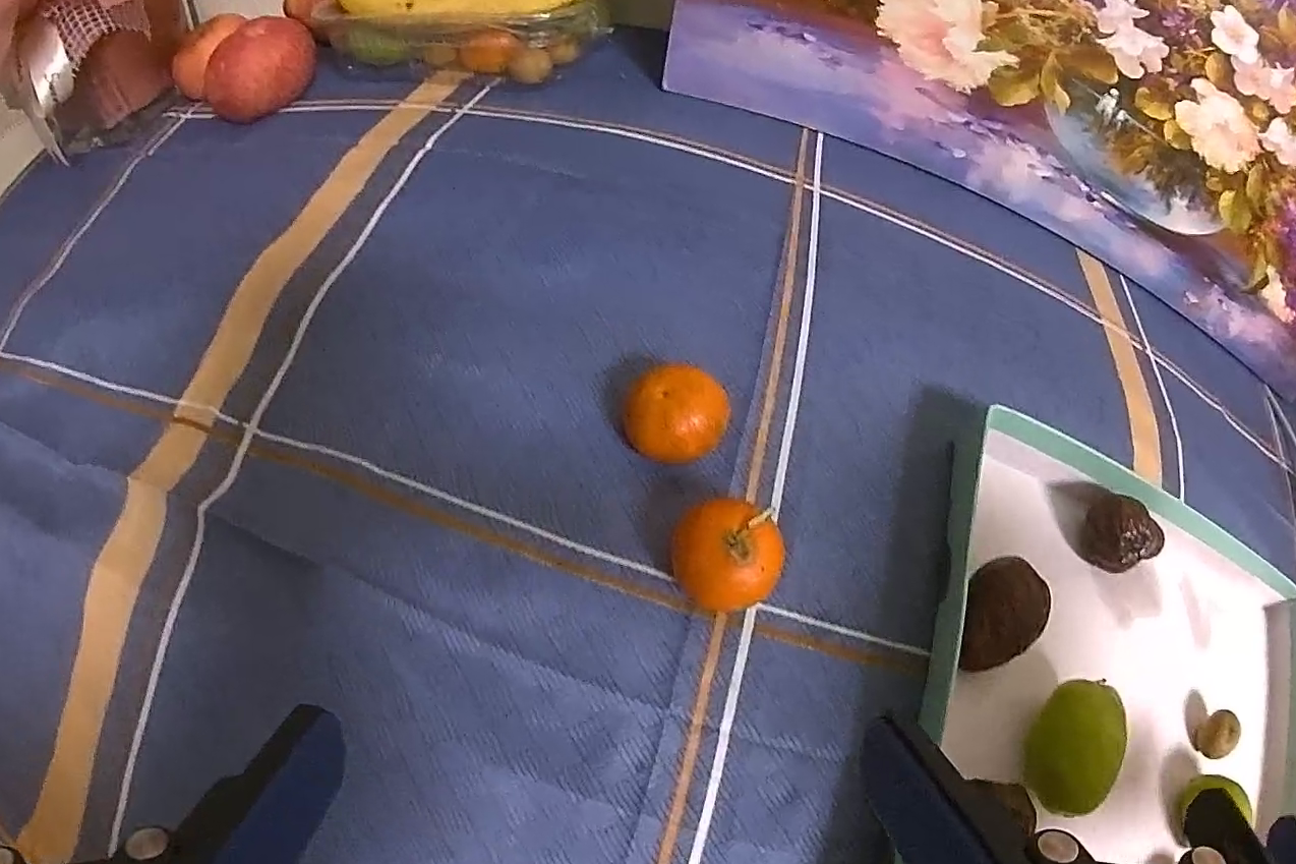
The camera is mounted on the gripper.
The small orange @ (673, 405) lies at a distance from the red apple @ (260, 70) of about 344 mm.
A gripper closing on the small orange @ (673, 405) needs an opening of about 35 mm.
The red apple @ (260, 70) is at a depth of 269 mm.
